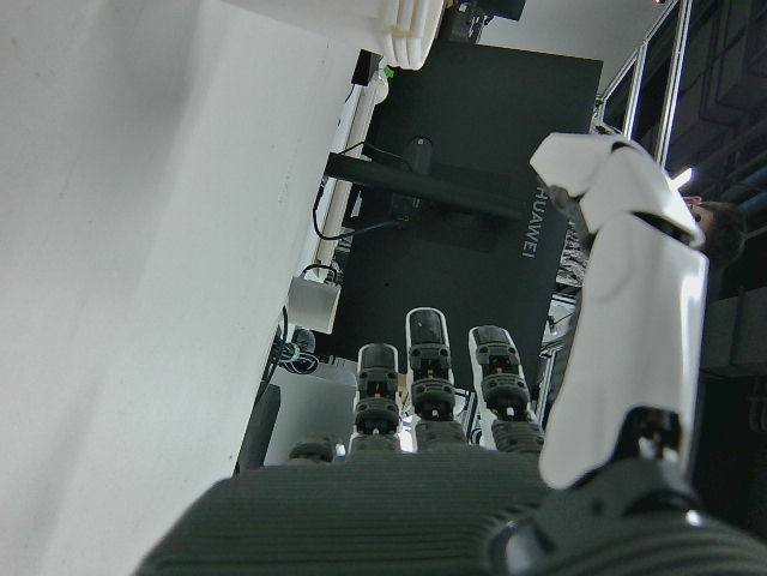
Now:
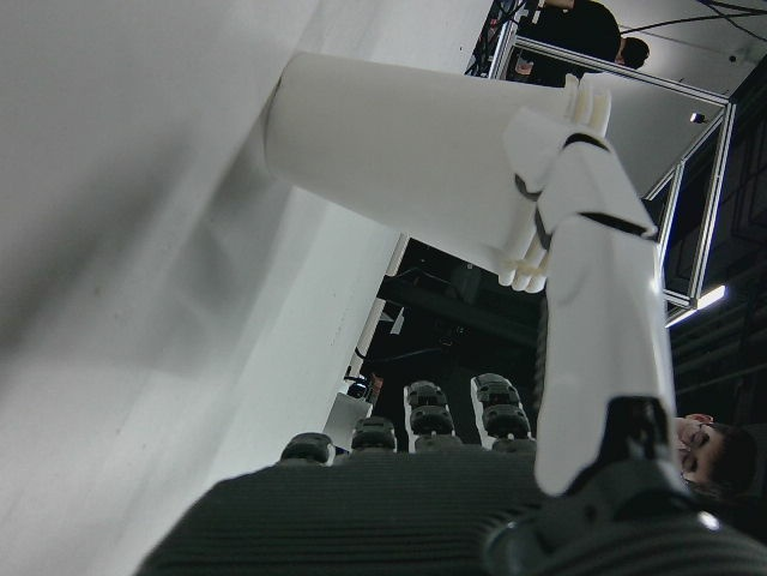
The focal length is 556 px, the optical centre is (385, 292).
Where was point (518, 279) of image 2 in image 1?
[396, 44]
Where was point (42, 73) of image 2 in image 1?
out of view
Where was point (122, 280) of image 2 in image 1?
[35, 39]
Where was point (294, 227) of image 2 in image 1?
[210, 50]
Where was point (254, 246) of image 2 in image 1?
[168, 54]
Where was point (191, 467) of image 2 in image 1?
[143, 267]
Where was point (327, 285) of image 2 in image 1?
[262, 130]
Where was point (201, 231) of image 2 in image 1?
[107, 17]
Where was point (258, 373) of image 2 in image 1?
[199, 198]
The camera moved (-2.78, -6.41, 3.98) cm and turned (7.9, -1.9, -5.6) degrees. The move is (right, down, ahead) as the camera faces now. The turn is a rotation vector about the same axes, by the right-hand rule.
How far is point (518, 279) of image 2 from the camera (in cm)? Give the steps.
Match in image 1: (396, 44)
Lens distortion: small
Without the rotation = (396, 44) rotated by (-7.9, 1.9, 5.6) degrees = (433, 134)
Parallax in y = 134 − 279 = -145 px
Pixels from centre = 134 − 292 = -158 px
Depth = (focal length × move down − pixels from centre × move ahead) / parallax = (556 × (-6.41) − (-158) × 3.98) / (-145) = (-3563.96 − (-628.84)) / (-145) = -2935.12 / (-145) = 20.2 cm
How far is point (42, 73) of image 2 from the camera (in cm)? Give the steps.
Match in image 1: out of view, so can't triangulate
Depth ≈ 10.8 cm
